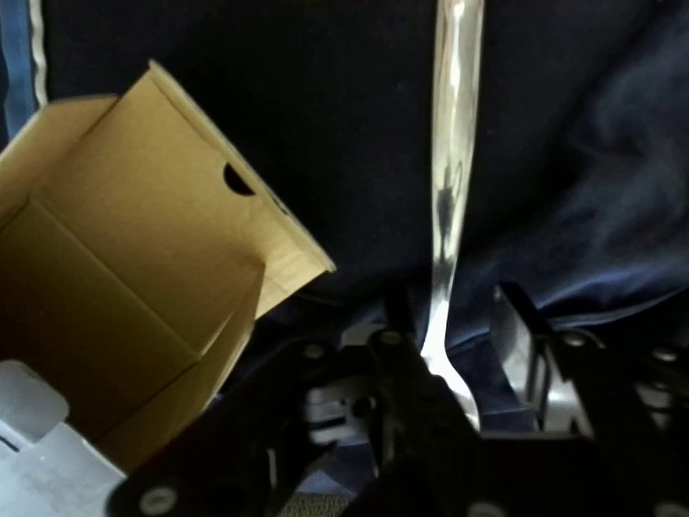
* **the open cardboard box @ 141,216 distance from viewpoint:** 18.4 cm
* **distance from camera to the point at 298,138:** 18.4 cm
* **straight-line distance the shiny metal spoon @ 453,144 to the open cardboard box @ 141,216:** 11.0 cm
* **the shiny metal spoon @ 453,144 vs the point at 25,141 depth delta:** 3.5 cm
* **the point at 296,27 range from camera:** 17.7 cm
